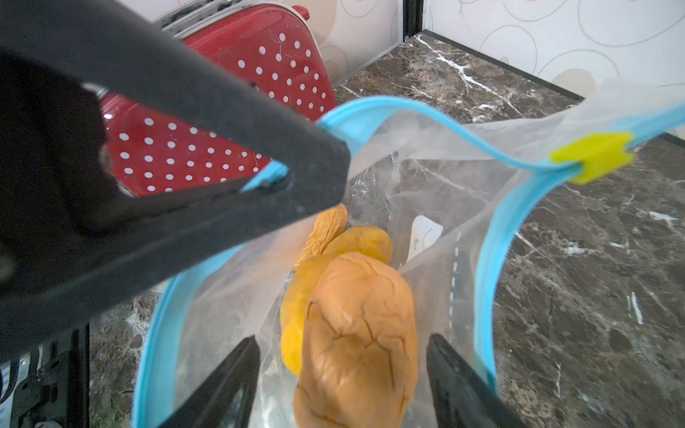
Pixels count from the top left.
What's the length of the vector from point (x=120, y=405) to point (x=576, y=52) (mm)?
710
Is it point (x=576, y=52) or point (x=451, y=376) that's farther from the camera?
point (x=576, y=52)
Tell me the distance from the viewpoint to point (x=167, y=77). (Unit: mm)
38
